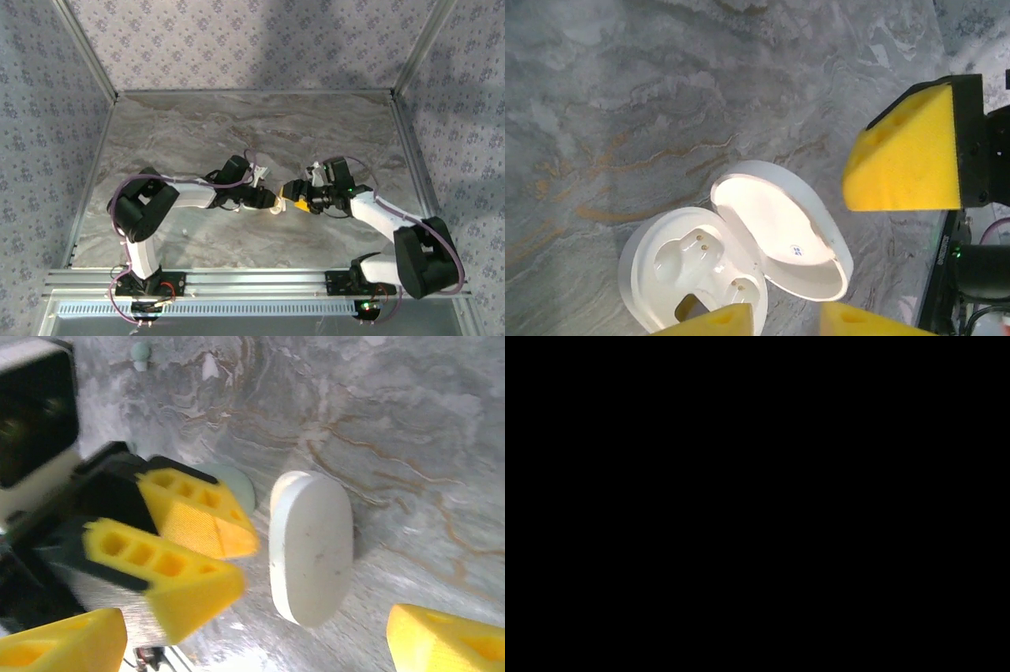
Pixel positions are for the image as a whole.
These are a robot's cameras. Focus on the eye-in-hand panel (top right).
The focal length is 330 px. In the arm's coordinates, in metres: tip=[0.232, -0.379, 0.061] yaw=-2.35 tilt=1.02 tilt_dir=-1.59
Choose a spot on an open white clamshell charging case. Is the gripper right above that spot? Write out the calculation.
Open white clamshell charging case: at (686, 245)
Spot straight below the gripper: (692, 305)
Offset right in the picture: about -0.013 m
Offset up in the picture: about 0.022 m
Picture right, in the arm's axes = (cos(yaw), sin(yaw)) = (cos(-2.35), sin(-2.35)) = (-0.703, -0.711)
Picture up, in the arm's axes = (-sin(yaw), cos(yaw)) = (0.711, -0.703)
Move = offset right * picture right + offset up * picture up = -0.013 * (-0.703, -0.711) + 0.022 * (0.711, -0.703) = (0.025, -0.006) m
New position = tip + move = (0.232, -0.379) + (0.025, -0.006) = (0.257, -0.385) m
Length of the move = sqrt(0.025^2 + (-0.006)^2) = 0.026 m
Lined up (within 0.02 m)? 0.026 >= 0.02, so no
